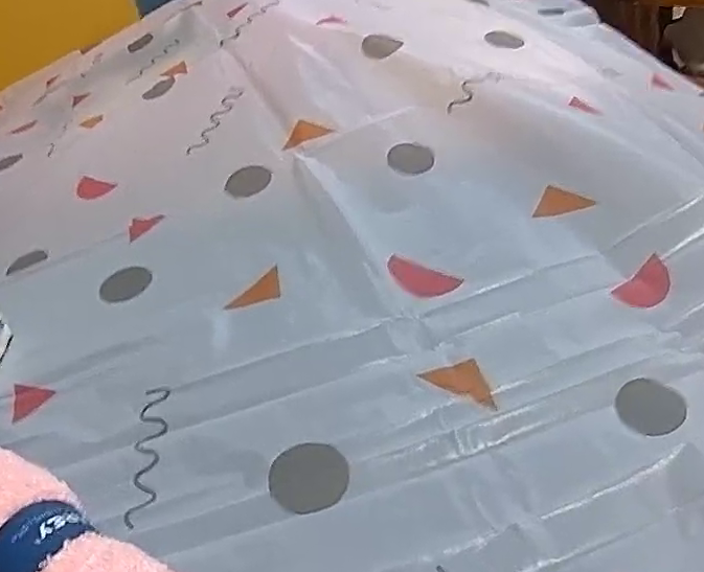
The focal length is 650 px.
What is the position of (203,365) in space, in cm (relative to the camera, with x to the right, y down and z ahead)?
(-6.6, 3.5, 27.9)

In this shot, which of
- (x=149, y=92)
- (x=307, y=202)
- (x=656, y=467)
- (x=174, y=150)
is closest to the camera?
(x=656, y=467)

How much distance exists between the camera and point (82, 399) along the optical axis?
0.271 m

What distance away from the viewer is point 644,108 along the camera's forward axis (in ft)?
1.278

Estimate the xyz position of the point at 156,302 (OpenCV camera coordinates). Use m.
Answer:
(-0.099, 0.007, 0.318)

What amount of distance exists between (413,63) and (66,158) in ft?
0.903

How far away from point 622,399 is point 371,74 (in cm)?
27.4

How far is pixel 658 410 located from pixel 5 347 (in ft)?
1.041

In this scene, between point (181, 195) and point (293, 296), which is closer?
point (293, 296)

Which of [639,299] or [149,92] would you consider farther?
[149,92]

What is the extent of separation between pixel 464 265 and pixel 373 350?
2.70 inches

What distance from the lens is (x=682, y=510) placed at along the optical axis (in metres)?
0.199

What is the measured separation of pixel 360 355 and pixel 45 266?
214 mm

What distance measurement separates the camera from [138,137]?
0.453m

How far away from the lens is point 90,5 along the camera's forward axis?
0.731m

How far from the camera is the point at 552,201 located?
0.331 meters

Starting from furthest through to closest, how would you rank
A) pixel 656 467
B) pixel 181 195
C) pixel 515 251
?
pixel 181 195 → pixel 515 251 → pixel 656 467

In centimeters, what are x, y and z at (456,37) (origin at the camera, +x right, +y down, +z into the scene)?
(8.4, -18.7, 45.5)

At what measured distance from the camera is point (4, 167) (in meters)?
0.516

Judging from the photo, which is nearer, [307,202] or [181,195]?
[307,202]

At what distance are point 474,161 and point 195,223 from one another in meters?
0.164

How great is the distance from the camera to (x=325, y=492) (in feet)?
0.731

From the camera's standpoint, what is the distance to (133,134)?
459mm
